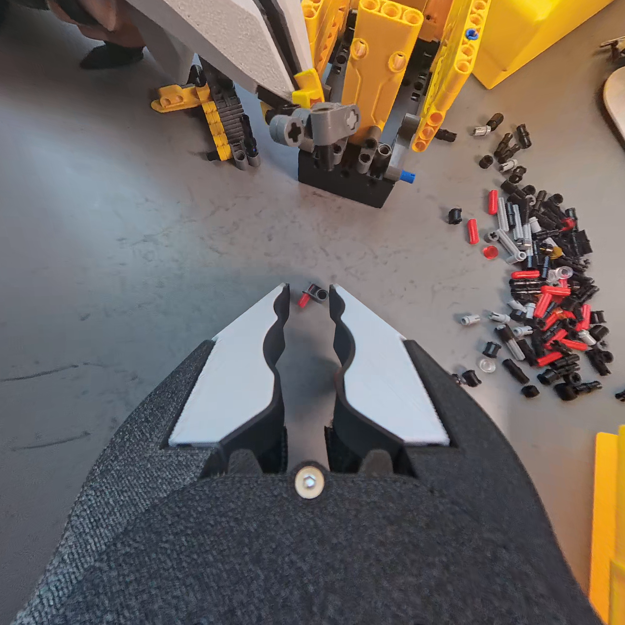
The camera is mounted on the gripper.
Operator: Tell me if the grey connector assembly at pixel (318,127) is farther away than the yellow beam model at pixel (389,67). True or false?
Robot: false
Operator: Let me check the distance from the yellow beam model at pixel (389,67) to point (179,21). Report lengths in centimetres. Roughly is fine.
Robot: Roughly 8 cm in a straight line.
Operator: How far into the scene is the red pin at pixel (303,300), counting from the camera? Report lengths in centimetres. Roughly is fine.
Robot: I'd estimate 15 cm.
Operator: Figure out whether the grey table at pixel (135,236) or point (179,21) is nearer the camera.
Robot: Should be point (179,21).
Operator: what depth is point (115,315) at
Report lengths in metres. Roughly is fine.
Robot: It's 0.15 m away.
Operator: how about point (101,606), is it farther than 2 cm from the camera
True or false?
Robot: true
